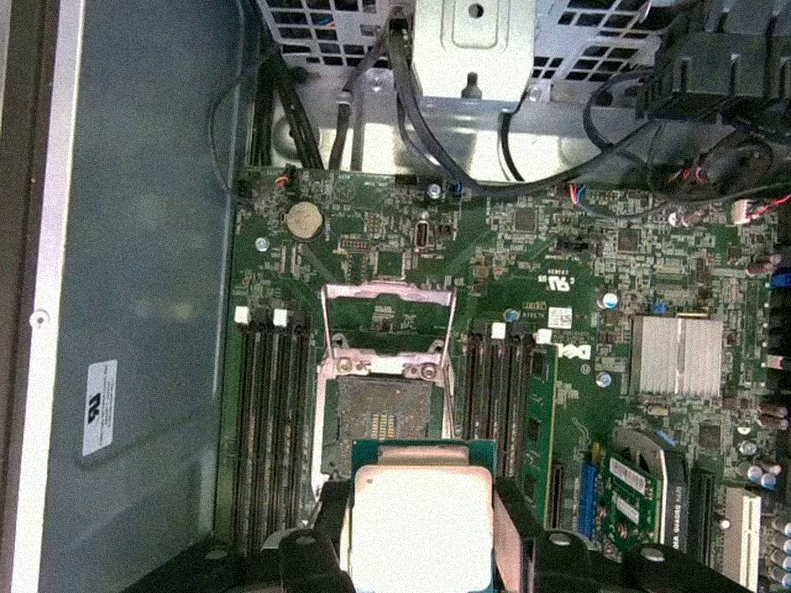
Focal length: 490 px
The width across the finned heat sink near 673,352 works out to 4.6 centimeters.
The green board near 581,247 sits 26.6 centimeters from the camera.
